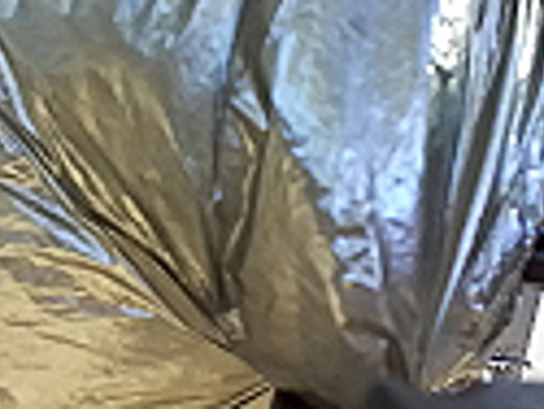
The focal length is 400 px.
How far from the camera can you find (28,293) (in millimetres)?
139

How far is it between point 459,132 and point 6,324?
174mm

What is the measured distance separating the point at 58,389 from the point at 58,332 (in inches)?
0.83

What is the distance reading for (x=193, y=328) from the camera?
0.451ft

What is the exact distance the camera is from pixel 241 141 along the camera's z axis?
0.436ft

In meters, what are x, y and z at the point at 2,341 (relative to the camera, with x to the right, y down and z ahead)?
(-0.099, 0.050, 0.140)

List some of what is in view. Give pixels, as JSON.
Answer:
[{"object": "trash bag", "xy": [328, 176]}]

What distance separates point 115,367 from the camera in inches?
5.49

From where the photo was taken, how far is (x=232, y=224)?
13.3cm

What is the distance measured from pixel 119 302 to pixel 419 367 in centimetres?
10.5

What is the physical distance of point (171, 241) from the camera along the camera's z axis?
0.137 meters

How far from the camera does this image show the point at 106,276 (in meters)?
0.139

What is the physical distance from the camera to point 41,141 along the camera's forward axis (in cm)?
14.7

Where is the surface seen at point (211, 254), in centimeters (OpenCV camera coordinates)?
(-2.1, 1.7, 13.4)
